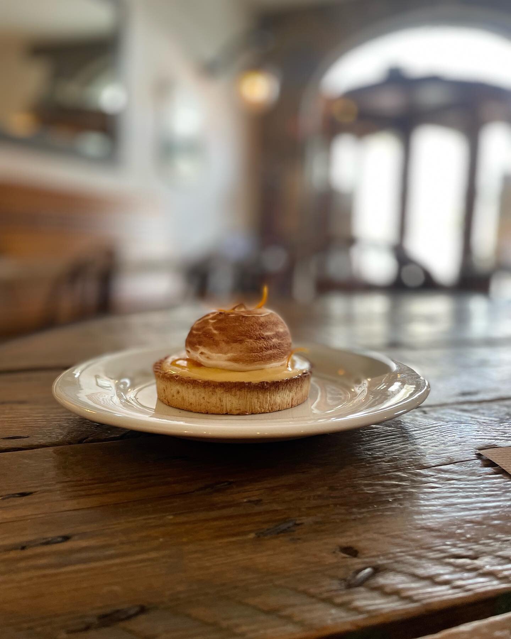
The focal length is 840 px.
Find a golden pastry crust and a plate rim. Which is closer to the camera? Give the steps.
Golden pastry crust: pixel (230, 393), depth ≈ 43.9 cm
Plate rim: pixel (246, 429), depth ≈ 38.7 cm
Comparison: 38.7 < 43.9
Closer: plate rim
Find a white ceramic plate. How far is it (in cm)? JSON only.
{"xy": [321, 413], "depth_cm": 44.7}
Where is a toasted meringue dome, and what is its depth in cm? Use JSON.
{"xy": [240, 340], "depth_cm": 44.6}
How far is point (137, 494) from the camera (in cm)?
38.0
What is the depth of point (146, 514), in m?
0.365
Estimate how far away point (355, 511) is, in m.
0.370
